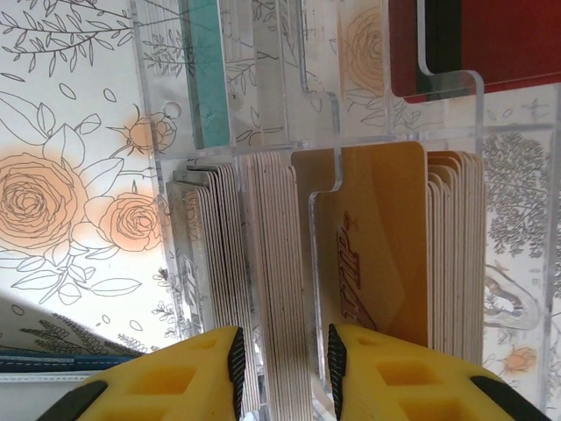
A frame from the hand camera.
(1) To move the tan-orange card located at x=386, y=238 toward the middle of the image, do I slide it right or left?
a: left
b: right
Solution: a
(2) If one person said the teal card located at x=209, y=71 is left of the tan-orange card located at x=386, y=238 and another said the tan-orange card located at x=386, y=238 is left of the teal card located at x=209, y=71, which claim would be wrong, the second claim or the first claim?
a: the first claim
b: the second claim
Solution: b
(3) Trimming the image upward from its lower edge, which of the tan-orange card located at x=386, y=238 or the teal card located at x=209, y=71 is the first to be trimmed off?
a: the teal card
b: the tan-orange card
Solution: b
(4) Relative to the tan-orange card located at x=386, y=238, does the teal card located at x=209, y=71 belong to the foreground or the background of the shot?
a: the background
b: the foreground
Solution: a
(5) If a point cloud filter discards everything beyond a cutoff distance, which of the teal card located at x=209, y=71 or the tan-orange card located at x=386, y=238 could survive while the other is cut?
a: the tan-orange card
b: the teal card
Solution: a
